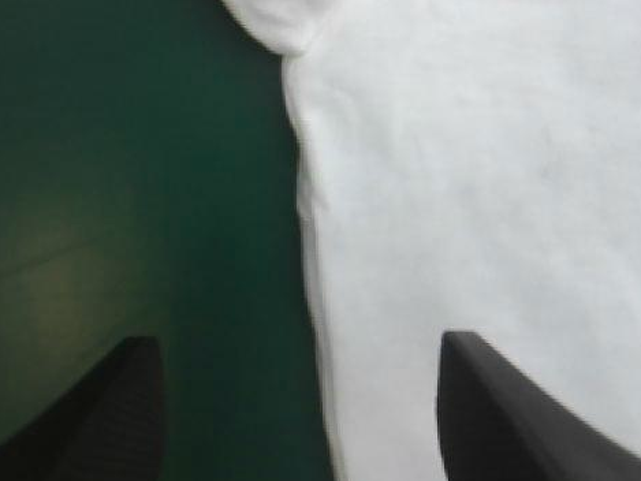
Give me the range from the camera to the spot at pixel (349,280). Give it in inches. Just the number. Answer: 6.6
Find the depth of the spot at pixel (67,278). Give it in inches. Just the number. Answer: 6.6
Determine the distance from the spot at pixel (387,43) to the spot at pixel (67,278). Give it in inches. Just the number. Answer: 3.8
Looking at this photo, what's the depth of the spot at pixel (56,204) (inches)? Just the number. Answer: 6.5
